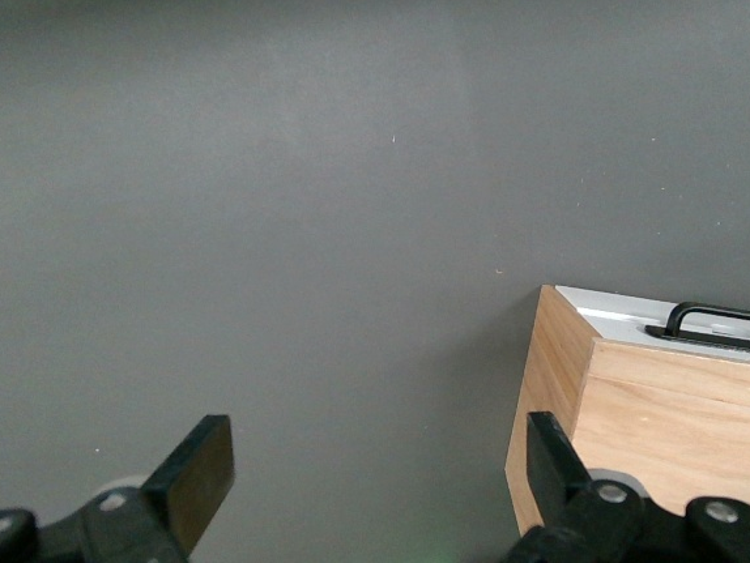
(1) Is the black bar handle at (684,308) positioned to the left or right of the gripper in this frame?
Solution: right
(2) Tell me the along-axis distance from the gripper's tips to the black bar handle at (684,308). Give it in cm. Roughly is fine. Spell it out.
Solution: thirty-one centimetres
